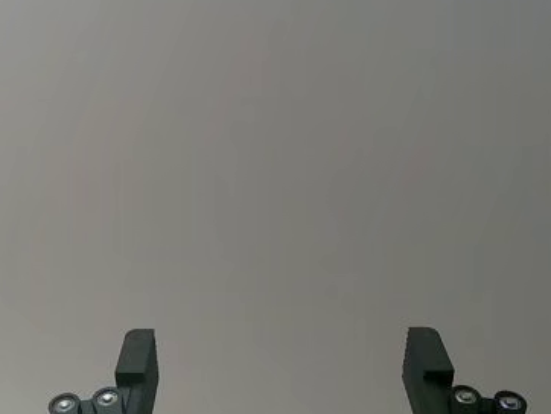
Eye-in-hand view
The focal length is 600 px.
Find how much deeper the spot at (12,390) is than the spot at (396,388) in this image. Measure in m.
0.193 metres
Does the gap between the lens and the spot at (455,346) exceed 0.6 metres?
no
how far apart the spot at (364,332) and the spot at (463,396)
Measure in m.
0.164 metres
Identify whichever of the spot at (463,396) and the spot at (180,189) lies farther from the camera.
the spot at (180,189)
How far is the spot at (364,332) from where the picture was taken? Measure in m.
0.320 metres
Give the depth of the spot at (481,93) relative to the camera. Measure in m.
0.265 metres
